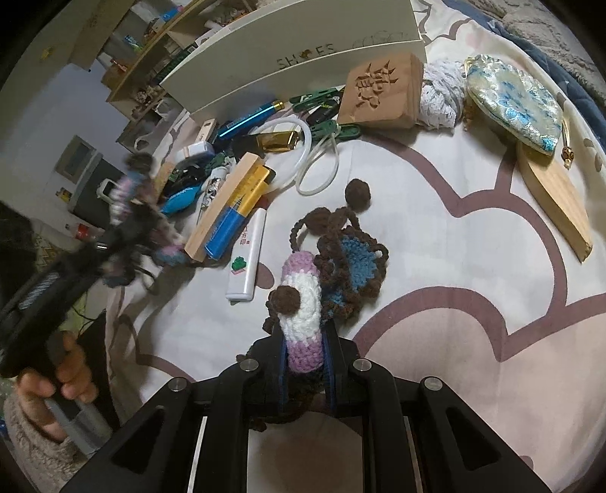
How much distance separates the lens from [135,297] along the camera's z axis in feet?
0.711

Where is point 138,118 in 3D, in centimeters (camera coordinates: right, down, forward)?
(-103.1, -88.2, 96.5)

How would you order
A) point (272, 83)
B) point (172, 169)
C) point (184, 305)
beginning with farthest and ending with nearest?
point (172, 169) > point (272, 83) > point (184, 305)

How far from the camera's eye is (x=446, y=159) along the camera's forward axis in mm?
124

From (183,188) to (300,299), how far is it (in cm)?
21.5

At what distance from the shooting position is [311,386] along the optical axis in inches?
3.83

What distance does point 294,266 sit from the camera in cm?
10.7

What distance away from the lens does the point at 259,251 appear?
0.534ft

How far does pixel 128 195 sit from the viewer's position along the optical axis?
12.8cm

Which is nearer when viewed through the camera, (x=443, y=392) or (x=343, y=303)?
(x=443, y=392)

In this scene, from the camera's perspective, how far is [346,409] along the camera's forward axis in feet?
0.211

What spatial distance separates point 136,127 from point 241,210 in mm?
1610

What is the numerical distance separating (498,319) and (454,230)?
0.054 m

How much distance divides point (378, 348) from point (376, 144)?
137mm

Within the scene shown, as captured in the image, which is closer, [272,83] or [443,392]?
[443,392]

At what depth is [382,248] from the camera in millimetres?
113

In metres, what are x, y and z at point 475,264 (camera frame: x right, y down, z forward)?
(0.089, 0.002, 0.099)

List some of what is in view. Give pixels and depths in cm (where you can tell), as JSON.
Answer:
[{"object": "wooden board", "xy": [557, 205]}, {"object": "white tube", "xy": [246, 262], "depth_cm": 15.5}, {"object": "white cable", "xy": [314, 159]}, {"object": "carved wooden block", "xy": [379, 95], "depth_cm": 13.0}, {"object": "white shoe box", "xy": [295, 57]}, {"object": "brocade pouch", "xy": [515, 102]}]
